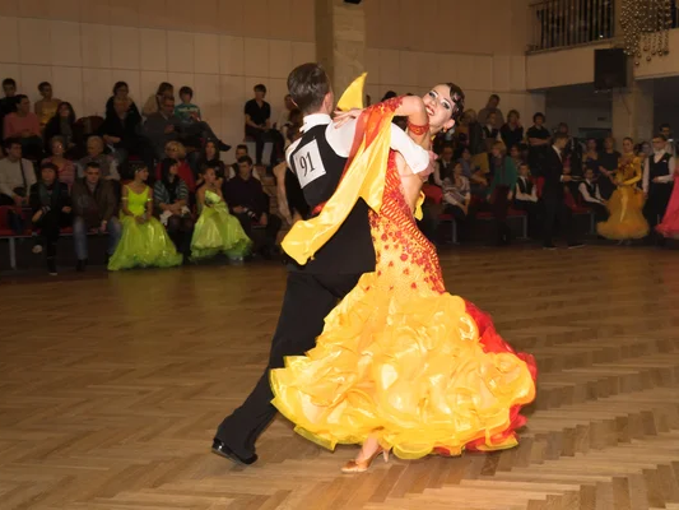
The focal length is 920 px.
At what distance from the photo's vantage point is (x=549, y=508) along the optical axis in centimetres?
267

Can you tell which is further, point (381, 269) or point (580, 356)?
point (580, 356)

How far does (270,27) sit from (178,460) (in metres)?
11.2

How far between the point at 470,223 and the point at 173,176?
3968 millimetres

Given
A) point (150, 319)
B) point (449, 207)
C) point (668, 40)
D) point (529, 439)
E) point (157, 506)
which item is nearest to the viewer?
point (157, 506)

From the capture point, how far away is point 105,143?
10642mm

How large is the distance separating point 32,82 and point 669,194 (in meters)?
8.15

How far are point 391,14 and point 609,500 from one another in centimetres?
1296

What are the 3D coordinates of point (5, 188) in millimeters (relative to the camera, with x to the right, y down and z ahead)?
(-3366, -675, 9362)

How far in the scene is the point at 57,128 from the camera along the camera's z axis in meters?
10.5

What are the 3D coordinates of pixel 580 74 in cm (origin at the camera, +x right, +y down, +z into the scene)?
(393, -294, 1501)

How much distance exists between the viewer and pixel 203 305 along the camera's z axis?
6.71 m

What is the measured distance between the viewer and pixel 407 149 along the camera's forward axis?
284 cm

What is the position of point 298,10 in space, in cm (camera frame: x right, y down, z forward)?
(-61, -364, 1378)

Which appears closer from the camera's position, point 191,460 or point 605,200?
point 191,460

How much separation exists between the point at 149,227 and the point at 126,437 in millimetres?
6182

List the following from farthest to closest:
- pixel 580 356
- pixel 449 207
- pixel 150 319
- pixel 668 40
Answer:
1. pixel 668 40
2. pixel 449 207
3. pixel 150 319
4. pixel 580 356

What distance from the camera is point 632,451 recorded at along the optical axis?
3.18 m

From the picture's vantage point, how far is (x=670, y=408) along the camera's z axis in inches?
147

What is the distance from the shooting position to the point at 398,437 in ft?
9.78

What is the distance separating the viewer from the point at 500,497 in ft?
9.08

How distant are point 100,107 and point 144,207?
339 cm

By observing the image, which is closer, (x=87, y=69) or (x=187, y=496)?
(x=187, y=496)
